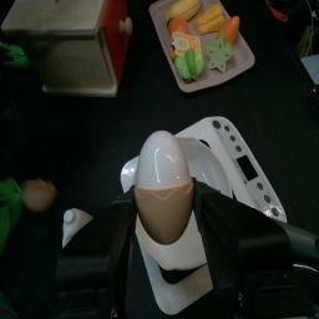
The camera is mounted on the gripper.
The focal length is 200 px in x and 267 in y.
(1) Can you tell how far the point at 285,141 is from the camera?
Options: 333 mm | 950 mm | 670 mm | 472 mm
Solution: 333 mm
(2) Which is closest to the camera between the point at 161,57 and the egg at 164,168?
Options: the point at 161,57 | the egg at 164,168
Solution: the egg at 164,168
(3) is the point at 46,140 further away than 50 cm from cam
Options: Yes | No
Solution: No
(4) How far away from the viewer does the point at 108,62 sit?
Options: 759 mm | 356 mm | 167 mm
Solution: 356 mm
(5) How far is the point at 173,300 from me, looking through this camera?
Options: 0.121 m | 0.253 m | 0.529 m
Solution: 0.253 m
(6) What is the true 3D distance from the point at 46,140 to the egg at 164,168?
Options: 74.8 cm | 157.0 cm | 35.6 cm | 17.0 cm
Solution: 35.6 cm
